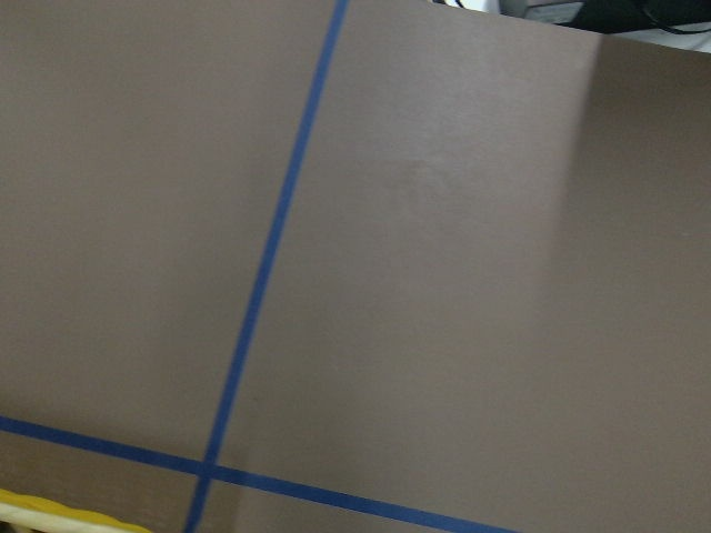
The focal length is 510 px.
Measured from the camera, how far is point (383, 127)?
0.410 metres

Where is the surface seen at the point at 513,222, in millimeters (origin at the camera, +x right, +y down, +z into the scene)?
(123, -33, 400)

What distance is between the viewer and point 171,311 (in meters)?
0.391

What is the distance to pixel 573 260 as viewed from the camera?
1.298ft

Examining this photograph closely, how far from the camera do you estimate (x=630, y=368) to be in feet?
1.263

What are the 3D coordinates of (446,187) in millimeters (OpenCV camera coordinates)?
(71, -61, 403)

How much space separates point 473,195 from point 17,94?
378 mm

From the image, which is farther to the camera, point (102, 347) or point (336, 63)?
point (336, 63)

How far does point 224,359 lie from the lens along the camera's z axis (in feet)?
1.268

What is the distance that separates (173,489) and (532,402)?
0.891 ft

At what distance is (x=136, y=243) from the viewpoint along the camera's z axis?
398mm

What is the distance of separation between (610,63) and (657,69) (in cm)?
3.8

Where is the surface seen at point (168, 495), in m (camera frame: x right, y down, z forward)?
(-0.136, 0.168, 0.372)

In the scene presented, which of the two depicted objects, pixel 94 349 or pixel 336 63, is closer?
pixel 94 349

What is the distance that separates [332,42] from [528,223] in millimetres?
215

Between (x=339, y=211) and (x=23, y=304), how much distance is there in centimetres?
25.3

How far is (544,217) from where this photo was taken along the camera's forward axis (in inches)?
15.75

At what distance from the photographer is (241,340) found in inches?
15.30

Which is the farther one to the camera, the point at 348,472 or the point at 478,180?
the point at 478,180

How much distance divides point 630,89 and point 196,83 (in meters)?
0.352

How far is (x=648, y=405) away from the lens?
15.01 inches
